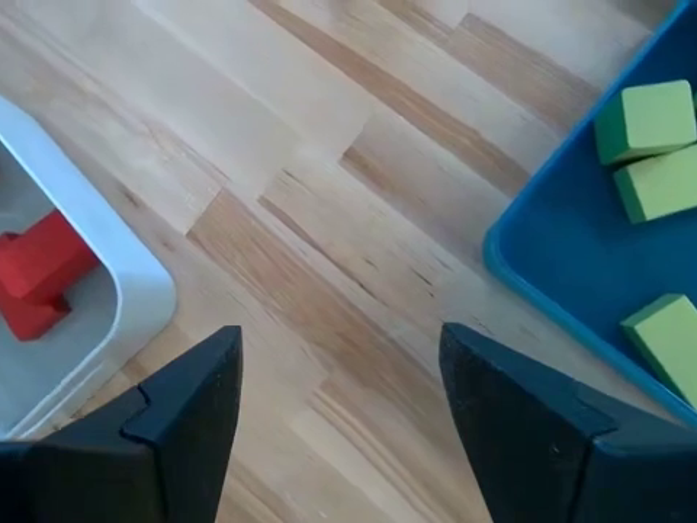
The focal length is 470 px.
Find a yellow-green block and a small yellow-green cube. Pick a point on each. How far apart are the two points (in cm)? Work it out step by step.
Yellow-green block: pixel (668, 331), depth: about 22.9 cm
Small yellow-green cube: pixel (646, 121), depth: about 21.7 cm
Offset across the image: about 10.2 cm
Depth offset = 22.9 - 21.7 = 1.2 cm
Distance = sqrt(offset across the image^2 + depth offset^2) = sqrt(10.2^2 + 1.2^2) = 10.3 cm
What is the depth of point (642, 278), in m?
0.245
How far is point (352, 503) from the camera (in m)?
0.264
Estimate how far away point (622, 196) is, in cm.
24.5
